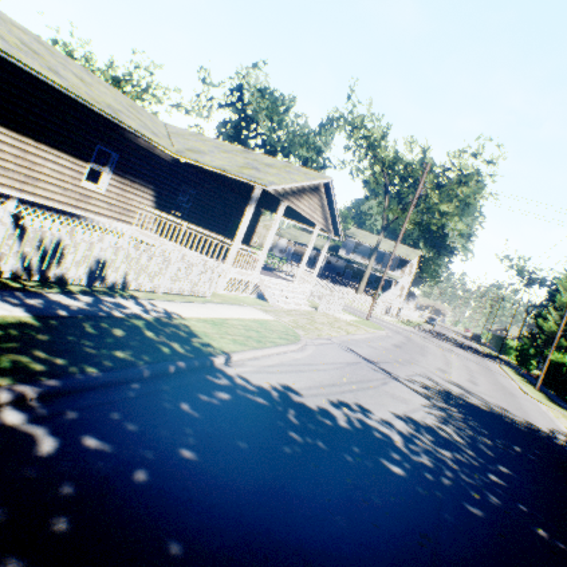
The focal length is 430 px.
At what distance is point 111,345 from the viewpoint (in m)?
7.01

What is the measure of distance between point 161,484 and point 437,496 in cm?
392

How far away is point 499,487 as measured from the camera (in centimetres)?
715

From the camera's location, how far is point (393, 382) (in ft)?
41.3

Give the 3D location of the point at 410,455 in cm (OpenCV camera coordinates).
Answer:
(219, 293, 718)

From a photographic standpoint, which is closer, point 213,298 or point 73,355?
point 73,355

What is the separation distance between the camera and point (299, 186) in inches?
773

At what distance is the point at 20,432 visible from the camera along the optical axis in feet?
14.1

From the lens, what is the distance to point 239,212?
84.0 ft

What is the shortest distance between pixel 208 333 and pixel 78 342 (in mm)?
3570

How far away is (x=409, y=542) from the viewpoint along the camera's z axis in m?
4.57

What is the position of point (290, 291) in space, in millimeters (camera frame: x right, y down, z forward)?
(413, 395, 22145)

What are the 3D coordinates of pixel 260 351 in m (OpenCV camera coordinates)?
(-0.49, 1.56, 10.01)

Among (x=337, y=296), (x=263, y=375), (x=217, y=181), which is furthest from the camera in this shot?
(x=337, y=296)

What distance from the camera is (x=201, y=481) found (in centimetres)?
442

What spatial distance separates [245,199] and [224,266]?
30.6 feet

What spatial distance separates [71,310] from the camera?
804 cm

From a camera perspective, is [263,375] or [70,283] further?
[70,283]

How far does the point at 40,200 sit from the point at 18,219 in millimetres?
7372

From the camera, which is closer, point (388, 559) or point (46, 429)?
point (388, 559)

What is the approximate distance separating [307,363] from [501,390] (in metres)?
14.3

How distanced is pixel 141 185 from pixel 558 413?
22.0m

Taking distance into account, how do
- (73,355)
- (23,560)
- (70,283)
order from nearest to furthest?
1. (23,560)
2. (73,355)
3. (70,283)
